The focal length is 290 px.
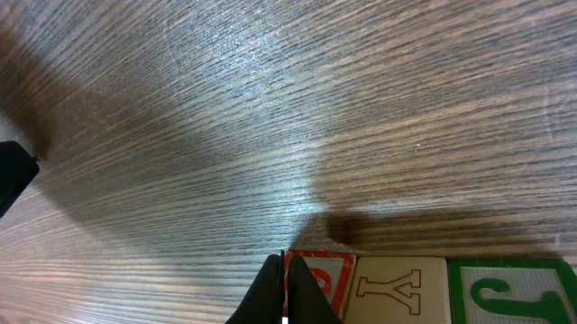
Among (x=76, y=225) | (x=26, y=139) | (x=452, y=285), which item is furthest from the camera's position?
(x=76, y=225)

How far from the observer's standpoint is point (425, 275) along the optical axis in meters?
0.090

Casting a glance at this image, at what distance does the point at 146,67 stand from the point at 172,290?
142 mm

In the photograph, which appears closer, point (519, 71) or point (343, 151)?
point (519, 71)

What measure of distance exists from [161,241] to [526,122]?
0.160 metres

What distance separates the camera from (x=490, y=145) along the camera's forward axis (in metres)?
0.072

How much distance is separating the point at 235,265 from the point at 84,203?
101 mm

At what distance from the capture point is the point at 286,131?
0.302ft

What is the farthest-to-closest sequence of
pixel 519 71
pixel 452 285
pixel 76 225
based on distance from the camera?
pixel 76 225
pixel 452 285
pixel 519 71

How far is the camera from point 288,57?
8.0 centimetres

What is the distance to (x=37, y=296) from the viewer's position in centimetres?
32.2

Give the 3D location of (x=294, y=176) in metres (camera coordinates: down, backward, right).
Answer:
(0.005, -0.100, 0.003)

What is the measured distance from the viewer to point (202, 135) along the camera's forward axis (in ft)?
0.349

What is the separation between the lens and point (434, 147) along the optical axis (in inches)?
3.04

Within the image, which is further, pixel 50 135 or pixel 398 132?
pixel 50 135

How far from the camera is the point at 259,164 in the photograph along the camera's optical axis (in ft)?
0.338

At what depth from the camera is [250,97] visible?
0.091m

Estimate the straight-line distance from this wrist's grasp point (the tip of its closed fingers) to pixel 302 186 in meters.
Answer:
0.027

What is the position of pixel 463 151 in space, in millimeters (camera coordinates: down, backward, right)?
(-2, -75, 46)

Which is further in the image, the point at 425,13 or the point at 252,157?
the point at 252,157

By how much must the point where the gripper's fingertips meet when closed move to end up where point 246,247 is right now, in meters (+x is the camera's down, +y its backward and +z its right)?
(0.004, -0.036, -0.017)

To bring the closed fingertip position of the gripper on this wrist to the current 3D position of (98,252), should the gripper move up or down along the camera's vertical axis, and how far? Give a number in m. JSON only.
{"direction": "down", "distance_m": 0.027}

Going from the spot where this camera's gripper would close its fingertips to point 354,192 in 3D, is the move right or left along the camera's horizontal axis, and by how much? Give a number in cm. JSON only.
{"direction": "right", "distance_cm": 2.2}

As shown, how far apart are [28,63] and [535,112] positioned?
17.9 cm

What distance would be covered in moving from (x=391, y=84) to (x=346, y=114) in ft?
0.047

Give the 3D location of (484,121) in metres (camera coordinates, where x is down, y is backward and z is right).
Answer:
(-0.010, -0.070, 0.048)

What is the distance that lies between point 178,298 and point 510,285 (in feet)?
0.577
